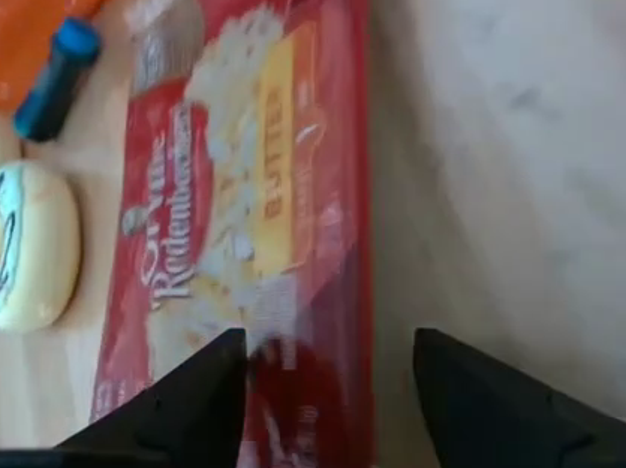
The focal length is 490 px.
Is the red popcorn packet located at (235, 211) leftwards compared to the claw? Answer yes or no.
yes
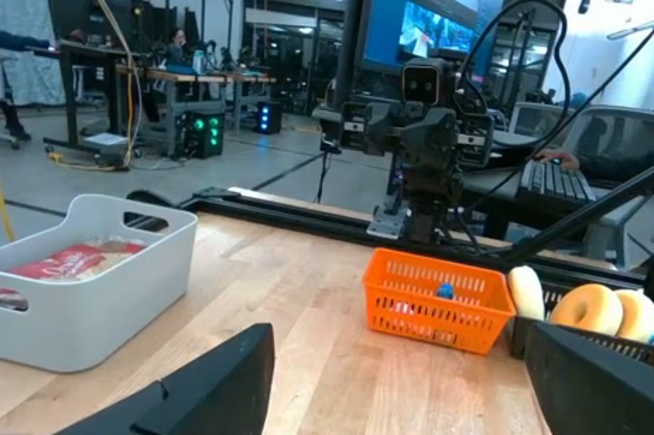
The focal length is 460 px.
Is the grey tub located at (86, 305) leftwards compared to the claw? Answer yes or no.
yes
